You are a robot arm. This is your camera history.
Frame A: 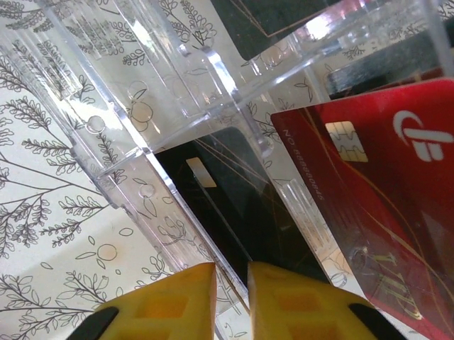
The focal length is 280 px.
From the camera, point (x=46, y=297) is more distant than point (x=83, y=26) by 2.0 cm.
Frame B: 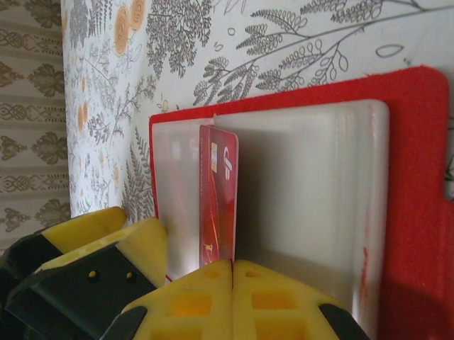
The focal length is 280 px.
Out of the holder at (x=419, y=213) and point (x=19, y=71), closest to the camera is the holder at (x=419, y=213).
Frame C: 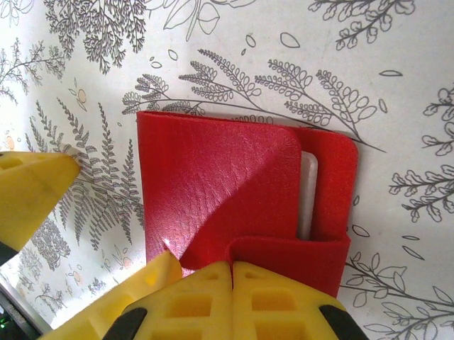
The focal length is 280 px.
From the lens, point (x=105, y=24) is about 12.5 cm away.
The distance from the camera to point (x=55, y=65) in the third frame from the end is 11.3 cm.
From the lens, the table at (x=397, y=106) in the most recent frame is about 7.0 cm away.
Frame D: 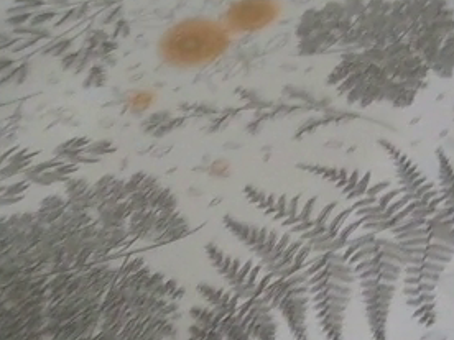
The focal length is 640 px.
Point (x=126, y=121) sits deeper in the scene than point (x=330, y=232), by 4.9 cm.
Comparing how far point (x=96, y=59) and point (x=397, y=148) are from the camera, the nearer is point (x=397, y=148).
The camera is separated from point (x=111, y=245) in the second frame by 13.3 cm.
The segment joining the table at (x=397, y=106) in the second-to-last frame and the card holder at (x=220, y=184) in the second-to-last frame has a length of 5.7 cm.
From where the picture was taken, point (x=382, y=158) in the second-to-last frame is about 7.5 cm away.
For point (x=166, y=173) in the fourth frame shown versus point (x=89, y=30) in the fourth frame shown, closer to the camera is point (x=166, y=173) in the fourth frame shown.
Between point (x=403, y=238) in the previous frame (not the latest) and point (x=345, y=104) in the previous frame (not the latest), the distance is 4.1 cm.
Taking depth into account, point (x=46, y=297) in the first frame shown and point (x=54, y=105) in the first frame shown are 9.2 cm apart.
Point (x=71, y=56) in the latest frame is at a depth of 38.6 cm.
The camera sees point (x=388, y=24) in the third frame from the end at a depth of 7.0 cm.
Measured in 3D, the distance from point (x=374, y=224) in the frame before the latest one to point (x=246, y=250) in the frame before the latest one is 3.9 cm.
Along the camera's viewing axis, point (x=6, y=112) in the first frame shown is 11.4 cm out.
